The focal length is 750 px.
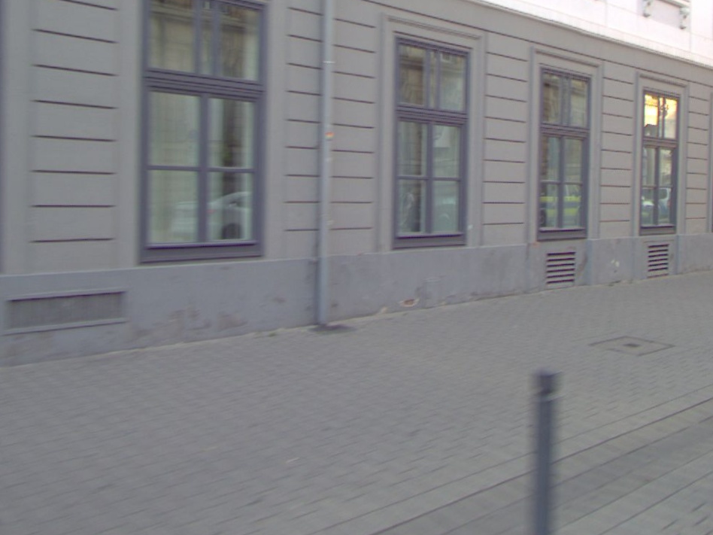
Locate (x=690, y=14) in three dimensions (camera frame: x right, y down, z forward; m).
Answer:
(6.16, -4.48, 13.65)

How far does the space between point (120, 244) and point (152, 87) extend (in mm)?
1387

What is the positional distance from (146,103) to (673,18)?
10.1 metres

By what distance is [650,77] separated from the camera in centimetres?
1283

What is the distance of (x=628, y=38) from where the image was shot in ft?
39.7

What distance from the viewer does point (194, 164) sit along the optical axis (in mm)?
6900

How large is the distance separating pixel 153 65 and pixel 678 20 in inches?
414

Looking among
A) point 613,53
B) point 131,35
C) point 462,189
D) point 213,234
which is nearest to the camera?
point 131,35

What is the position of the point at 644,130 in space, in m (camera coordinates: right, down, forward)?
(4.92, -2.26, 12.81)

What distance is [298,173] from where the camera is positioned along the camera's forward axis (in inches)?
305

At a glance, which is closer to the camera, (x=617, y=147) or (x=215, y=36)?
(x=215, y=36)

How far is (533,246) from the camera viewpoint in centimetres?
1072

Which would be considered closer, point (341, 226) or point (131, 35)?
point (131, 35)

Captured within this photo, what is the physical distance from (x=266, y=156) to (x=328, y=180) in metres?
0.74

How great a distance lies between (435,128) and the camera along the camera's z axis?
9.43 meters

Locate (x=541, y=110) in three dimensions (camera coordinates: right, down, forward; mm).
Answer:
(3108, -2563, 12570)

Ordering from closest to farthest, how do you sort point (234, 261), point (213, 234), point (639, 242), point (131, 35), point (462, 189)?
point (131, 35)
point (234, 261)
point (213, 234)
point (462, 189)
point (639, 242)

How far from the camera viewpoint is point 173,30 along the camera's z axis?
7286mm

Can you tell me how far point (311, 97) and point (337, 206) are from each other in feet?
3.91

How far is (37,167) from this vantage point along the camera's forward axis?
590cm

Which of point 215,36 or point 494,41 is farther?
point 494,41

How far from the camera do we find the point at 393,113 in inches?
341

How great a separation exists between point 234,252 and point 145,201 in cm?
102
